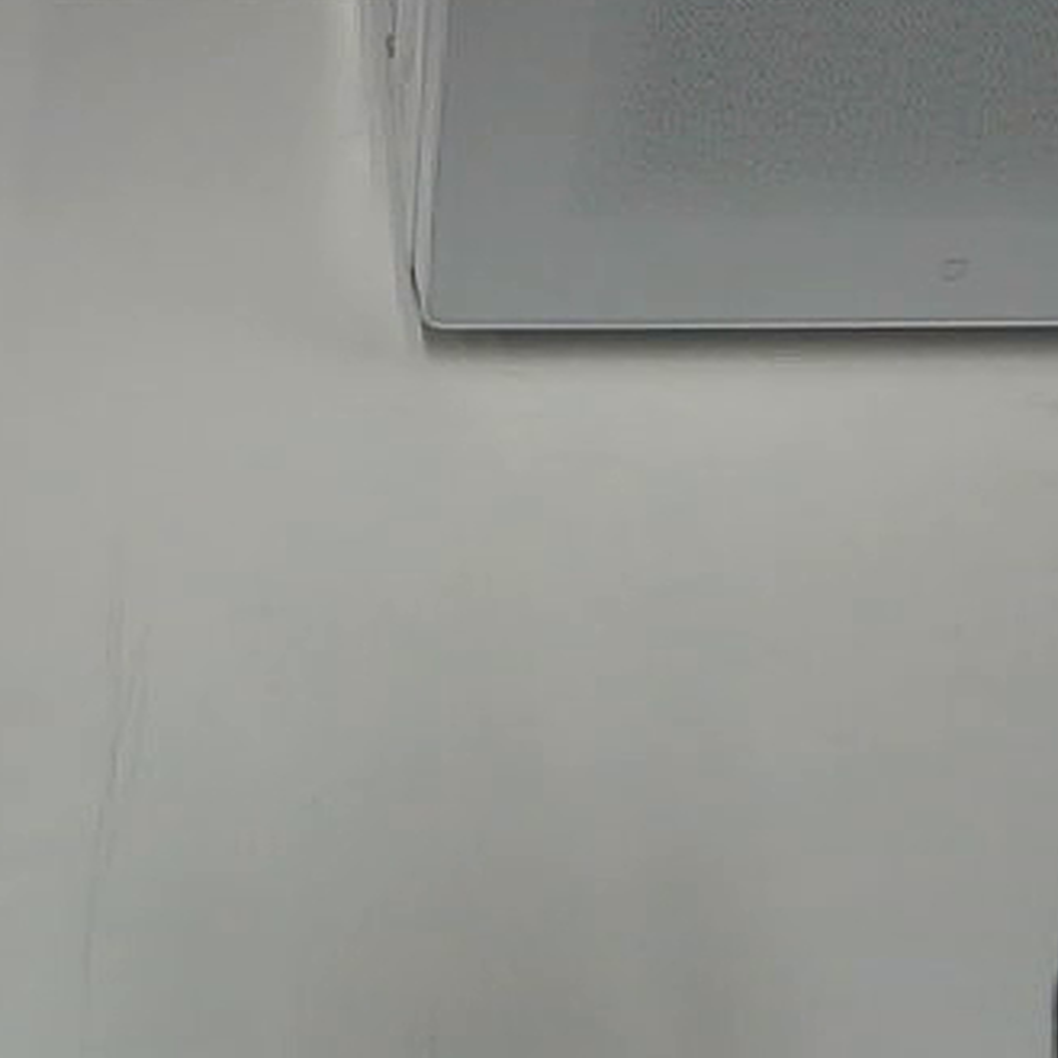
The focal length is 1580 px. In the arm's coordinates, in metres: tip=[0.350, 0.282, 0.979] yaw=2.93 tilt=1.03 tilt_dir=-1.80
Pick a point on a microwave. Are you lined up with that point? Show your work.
Microwave: at (693, 101)
Spot straight below the gripper: below the picture
Error right in the picture: about 0.087 m
Error up in the picture: about 0.357 m
Picture right, in the arm's axes = (cos(yaw), sin(yaw)) = (cos(2.93), sin(2.93)) = (-0.978, 0.210)
Picture up, in the arm's axes = (-sin(yaw), cos(yaw)) = (-0.210, -0.978)
Move = error right * picture right + error up * picture up = 0.087 * (-0.978, 0.210) + 0.357 * (-0.210, -0.978) = (-0.160, -0.331) m
New position = tip + move = (0.350, 0.282) + (-0.160, -0.331) = (0.190, -0.049) m
Length of the move = sqrt((-0.160)^2 + (-0.331)^2) = 0.368 m
Lined up (within 0.02 m)? 0.368 >= 0.02, so no
